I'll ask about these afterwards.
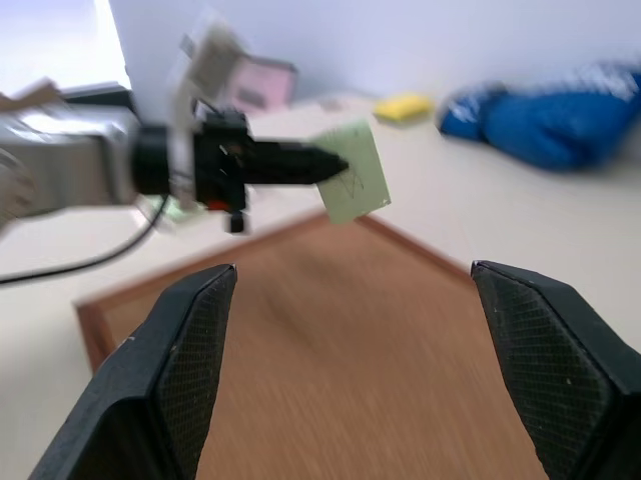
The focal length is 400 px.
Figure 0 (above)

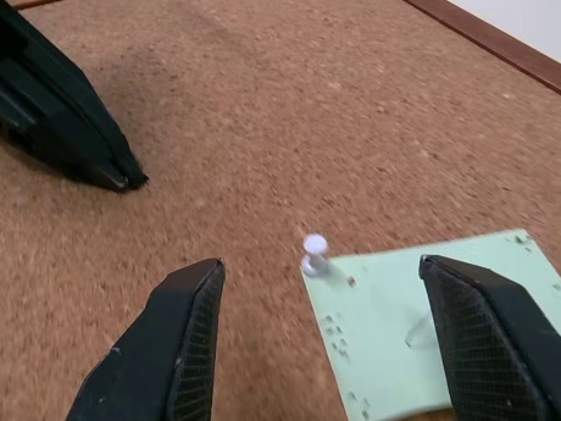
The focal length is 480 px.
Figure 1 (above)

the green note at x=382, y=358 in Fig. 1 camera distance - 0.127 meters
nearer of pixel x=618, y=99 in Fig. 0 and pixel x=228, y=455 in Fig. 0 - Pixel x=228, y=455 in Fig. 0
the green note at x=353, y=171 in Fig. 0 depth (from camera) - 0.287 meters
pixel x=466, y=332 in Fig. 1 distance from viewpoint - 0.086 meters
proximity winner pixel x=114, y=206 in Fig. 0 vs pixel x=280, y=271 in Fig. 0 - Pixel x=114, y=206 in Fig. 0
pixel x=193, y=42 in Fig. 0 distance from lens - 0.209 meters
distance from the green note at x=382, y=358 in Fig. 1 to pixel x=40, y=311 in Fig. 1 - 0.097 meters
